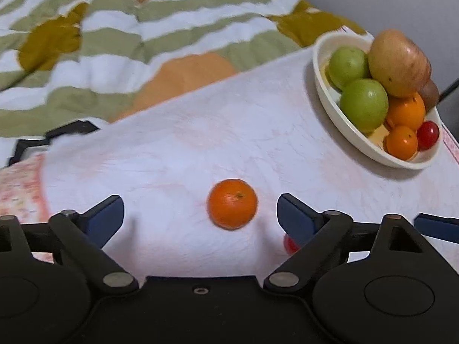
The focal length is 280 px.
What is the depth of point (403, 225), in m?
0.080
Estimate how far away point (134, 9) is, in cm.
60.2
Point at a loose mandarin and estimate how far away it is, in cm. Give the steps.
Position in the image: (232, 203)
Endpoints: (232, 178), (232, 230)
Size in pixels = 230 - 178 = 52 px
True size ≈ 3.7 cm
Distance = focal length * true size / size in pixels = 280 * 3.7 / 52 = 19.9 cm
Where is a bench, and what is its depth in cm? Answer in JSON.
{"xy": [164, 144], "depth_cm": 23.3}
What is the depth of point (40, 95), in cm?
45.6
